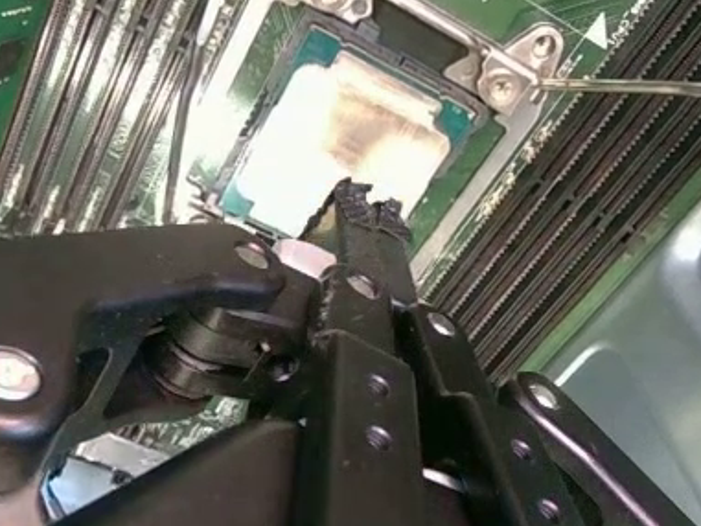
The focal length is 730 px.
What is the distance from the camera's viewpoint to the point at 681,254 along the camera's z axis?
202mm

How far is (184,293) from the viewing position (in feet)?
0.320

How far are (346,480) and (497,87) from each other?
0.416 ft

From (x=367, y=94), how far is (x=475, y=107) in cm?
2.7

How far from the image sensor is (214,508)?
68 millimetres

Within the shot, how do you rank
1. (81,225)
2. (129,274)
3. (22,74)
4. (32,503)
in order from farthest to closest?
(81,225), (22,74), (129,274), (32,503)

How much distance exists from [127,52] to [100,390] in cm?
10.3

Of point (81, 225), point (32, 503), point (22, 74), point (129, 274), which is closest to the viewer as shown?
point (32, 503)

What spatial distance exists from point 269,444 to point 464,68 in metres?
0.122

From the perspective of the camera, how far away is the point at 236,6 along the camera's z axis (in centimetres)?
16.7

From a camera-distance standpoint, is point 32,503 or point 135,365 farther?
point 135,365

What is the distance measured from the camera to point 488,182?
0.636ft

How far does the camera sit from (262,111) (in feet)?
0.584

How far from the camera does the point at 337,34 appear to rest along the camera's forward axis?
0.555 ft

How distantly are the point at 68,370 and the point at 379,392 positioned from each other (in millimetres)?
38

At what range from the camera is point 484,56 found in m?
0.173

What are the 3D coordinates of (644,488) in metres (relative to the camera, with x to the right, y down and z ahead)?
(0.043, 0.033, 0.109)

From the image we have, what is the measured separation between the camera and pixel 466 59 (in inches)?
6.89

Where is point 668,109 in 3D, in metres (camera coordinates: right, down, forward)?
(0.078, -0.038, 0.186)

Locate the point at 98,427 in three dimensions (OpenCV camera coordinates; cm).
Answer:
(-3.4, 2.2, 9.6)

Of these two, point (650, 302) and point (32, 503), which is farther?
point (650, 302)

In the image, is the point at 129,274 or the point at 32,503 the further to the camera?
the point at 129,274

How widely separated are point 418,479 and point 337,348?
0.022 m
